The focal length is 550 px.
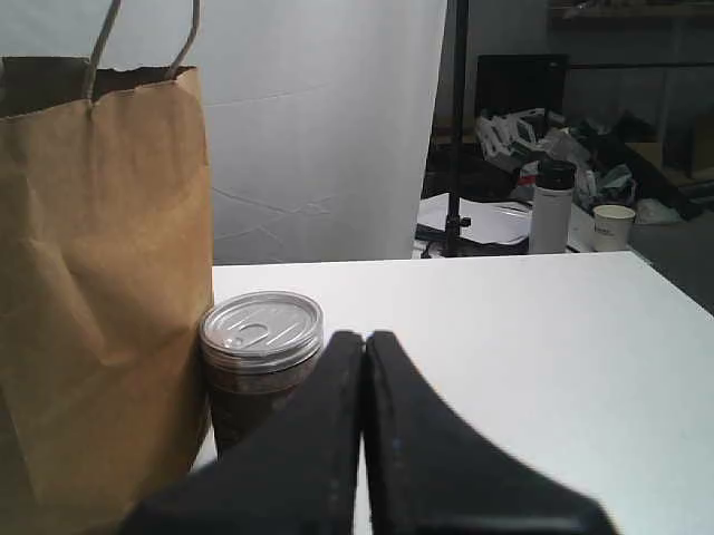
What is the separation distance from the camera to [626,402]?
1.480 ft

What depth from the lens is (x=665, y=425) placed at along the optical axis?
16.81 inches

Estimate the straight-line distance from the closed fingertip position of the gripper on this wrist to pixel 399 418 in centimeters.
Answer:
4.2

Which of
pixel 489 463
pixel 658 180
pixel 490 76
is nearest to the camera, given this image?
pixel 489 463

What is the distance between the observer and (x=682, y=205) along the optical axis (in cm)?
294.2

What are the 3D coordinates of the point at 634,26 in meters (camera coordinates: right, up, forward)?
(1.749, 1.384, 3.492)

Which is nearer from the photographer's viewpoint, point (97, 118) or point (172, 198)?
point (97, 118)

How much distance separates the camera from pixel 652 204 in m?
2.929

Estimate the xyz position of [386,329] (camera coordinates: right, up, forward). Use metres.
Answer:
(0.031, -0.085, 0.560)

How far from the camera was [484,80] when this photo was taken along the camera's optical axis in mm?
3646

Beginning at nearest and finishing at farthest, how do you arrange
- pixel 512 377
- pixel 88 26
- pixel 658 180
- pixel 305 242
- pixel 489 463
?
1. pixel 489 463
2. pixel 512 377
3. pixel 88 26
4. pixel 305 242
5. pixel 658 180

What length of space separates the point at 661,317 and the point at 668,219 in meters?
2.691

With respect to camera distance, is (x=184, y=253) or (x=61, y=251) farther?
(x=184, y=253)

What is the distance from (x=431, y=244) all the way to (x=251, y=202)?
1.209 ft

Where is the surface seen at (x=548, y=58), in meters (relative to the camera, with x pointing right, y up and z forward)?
(1.235, 1.205, 3.559)

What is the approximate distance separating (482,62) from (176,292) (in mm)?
3636

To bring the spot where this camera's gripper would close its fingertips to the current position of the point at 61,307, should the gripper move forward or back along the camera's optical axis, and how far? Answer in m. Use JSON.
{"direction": "forward", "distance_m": 0.118}

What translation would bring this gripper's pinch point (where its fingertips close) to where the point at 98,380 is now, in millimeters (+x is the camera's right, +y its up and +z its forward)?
(-124, -31, 144)

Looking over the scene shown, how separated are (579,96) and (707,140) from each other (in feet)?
2.645

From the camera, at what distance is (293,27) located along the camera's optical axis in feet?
3.062

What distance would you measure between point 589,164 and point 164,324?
3212mm

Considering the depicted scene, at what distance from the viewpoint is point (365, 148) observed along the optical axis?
1026 millimetres

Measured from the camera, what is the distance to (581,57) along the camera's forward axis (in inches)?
141.55

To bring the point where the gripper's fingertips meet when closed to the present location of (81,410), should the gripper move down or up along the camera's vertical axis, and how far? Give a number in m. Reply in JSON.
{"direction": "down", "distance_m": 0.044}

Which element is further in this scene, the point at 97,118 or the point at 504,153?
the point at 504,153

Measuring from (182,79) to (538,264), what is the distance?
520mm

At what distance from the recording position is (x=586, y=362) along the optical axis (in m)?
0.504
